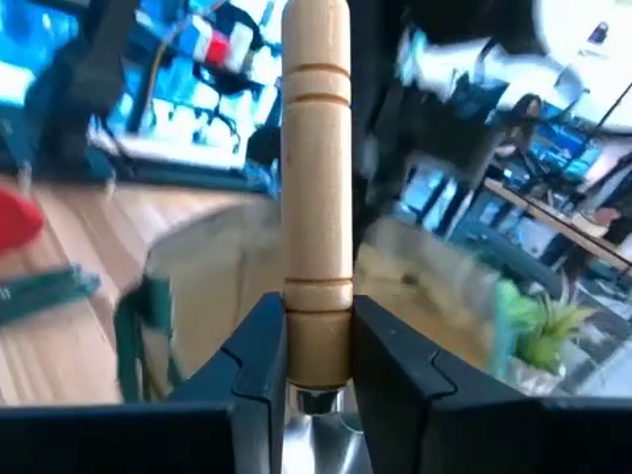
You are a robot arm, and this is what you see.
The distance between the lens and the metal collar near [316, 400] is 9.4 cm.
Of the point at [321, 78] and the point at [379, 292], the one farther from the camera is the point at [379, 292].
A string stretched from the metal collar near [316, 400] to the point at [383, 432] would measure 2.2 cm.
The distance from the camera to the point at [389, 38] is 24.2 cm.
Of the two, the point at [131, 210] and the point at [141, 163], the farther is the point at [141, 163].
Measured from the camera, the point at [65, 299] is 37.5 cm away.
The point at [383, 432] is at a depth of 7.6 cm.
